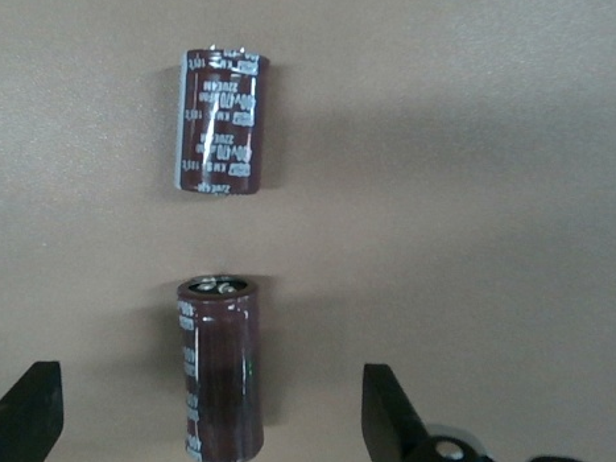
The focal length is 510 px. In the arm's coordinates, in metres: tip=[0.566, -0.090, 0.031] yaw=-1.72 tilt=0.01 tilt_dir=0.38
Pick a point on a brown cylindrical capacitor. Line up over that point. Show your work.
Brown cylindrical capacitor: pixel (218, 305)
Spot straight below the gripper: (214, 378)
Error right in the image ≈ 0.002 m
Error up in the image ≈ 0.026 m
Image right, in the arm's axes = (cos(yaw), sin(yaw)) = (cos(-1.72), sin(-1.72)) = (-0.149, -0.989)
Image up, in the arm's axes = (-sin(yaw), cos(yaw)) = (0.989, -0.149)
Move = error right * image right + error up * image up = 0.002 * (-0.149, -0.989) + 0.026 * (0.989, -0.149) = (0.025, -0.006) m
Goal = tip + move = (0.566, -0.090) + (0.025, -0.006) = (0.591, -0.096) m
Distance to move = sqrt(0.025^2 + (-0.006)^2) = 0.026 m
Lined up before the move (within 0.02 m)? 0.026 >= 0.02, so no
